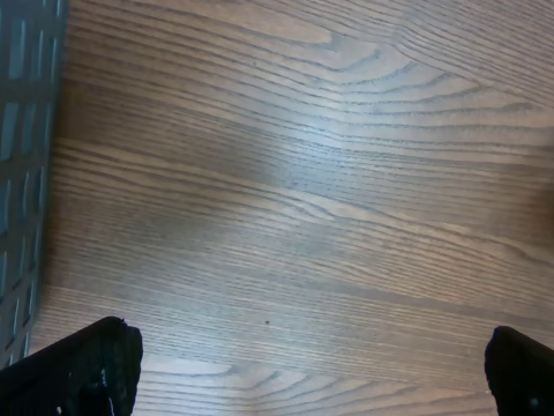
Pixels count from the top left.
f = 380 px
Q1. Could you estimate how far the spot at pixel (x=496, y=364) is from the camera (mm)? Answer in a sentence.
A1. From the viewpoint of this photo, the spot at pixel (x=496, y=364) is 87 mm away.

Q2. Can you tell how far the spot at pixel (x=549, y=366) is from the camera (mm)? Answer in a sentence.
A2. From the lens, the spot at pixel (x=549, y=366) is about 68 mm away.

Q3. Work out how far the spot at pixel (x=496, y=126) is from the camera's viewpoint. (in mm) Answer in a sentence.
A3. The spot at pixel (x=496, y=126) has a depth from the camera of 305 mm.

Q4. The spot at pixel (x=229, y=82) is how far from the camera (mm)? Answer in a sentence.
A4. The spot at pixel (x=229, y=82) is at a depth of 276 mm.

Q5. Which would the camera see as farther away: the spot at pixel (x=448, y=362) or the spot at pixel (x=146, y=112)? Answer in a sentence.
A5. Of the spot at pixel (x=448, y=362) and the spot at pixel (x=146, y=112), the more distant from the viewpoint is the spot at pixel (x=448, y=362).

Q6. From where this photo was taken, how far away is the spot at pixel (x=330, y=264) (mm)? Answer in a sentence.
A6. The estimated depth of the spot at pixel (x=330, y=264) from the camera is 318 mm.

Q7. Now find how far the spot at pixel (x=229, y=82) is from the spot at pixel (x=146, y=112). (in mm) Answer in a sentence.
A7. The spot at pixel (x=146, y=112) and the spot at pixel (x=229, y=82) are 63 mm apart.

